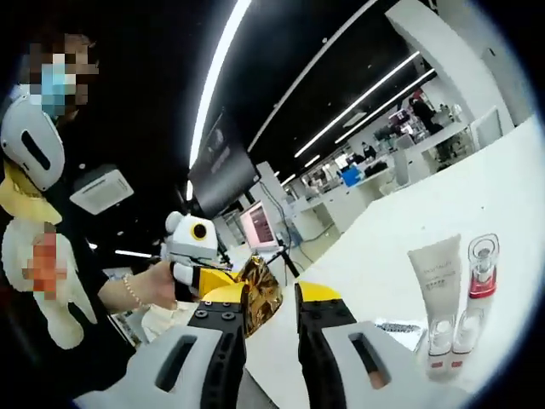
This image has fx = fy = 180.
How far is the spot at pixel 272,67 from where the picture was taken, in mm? around 2089 mm
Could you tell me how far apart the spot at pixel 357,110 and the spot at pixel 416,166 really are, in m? around 3.737 m
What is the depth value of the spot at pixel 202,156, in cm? around 92.1 cm
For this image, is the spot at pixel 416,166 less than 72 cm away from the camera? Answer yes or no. no
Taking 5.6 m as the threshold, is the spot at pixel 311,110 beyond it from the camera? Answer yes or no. no
